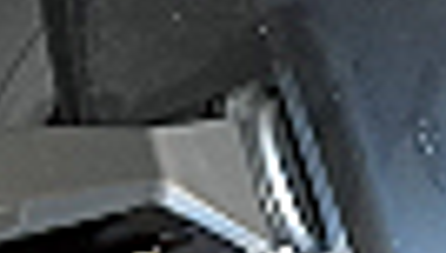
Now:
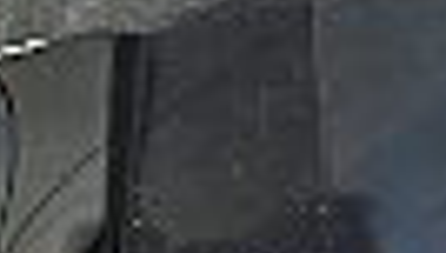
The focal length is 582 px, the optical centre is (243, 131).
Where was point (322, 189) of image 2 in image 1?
[260, 11]
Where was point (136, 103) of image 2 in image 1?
out of view
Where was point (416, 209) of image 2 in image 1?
[349, 1]
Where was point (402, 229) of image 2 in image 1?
[340, 22]
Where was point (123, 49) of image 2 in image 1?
out of view
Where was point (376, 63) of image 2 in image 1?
out of view
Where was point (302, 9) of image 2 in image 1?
out of view
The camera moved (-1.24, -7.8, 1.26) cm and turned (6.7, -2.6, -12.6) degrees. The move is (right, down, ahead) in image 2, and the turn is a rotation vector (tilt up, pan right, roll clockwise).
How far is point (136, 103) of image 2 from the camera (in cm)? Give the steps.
Same point in image 1: out of view, so can't triangulate
Depth ≈ 53.2 cm
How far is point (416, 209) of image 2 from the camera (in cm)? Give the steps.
Same point in image 1: (349, 1)
Lens distortion: small
Without the rotation = (349, 1) rotated by (-6.7, 2.6, 12.6) degrees = (393, 98)
Disparity in y = 98 − 209 = -111 px
Pixels from centre = 98 − 131 = -33 px
Depth = (focal length × move down − pixels from centre × move ahead) ÷ disparity = (582 × (-7.8) − (-33) × 1.26) ÷ (-111) = (-4539.6 − (-41.58)) ÷ (-111) = -4498.02 ÷ (-111) = 40.5 cm
